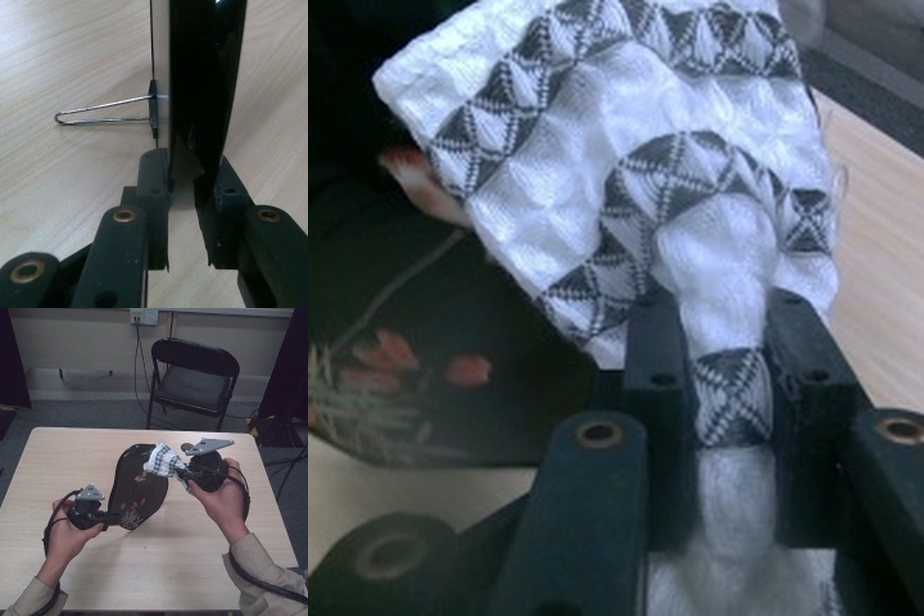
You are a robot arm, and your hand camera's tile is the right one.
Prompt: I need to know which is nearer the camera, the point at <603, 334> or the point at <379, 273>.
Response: point at <603, 334>

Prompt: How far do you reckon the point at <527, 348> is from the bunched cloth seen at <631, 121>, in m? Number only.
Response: 0.131

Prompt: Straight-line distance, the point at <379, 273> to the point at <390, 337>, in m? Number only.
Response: 0.031

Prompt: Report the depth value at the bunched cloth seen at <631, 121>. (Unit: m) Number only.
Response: 0.097

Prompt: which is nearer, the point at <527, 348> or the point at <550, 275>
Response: point at <550, 275>

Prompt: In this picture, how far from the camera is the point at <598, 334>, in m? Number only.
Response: 0.096

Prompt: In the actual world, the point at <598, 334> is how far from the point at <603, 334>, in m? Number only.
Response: 0.001

